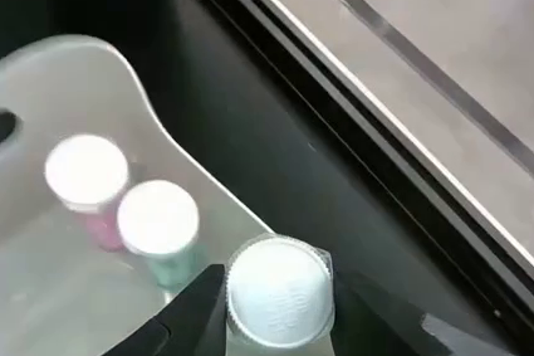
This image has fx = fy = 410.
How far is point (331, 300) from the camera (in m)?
0.095
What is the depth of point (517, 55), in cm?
141.0
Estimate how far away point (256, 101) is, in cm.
25.3
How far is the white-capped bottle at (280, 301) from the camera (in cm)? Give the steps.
Real size: about 2.5 cm
Opposite edges: (280, 235), (280, 347)
Size in the image = 347 - 235 = 112 px
Depth = focal length * real size / size in the image = 410 * 2.5 / 112 = 9.2 cm
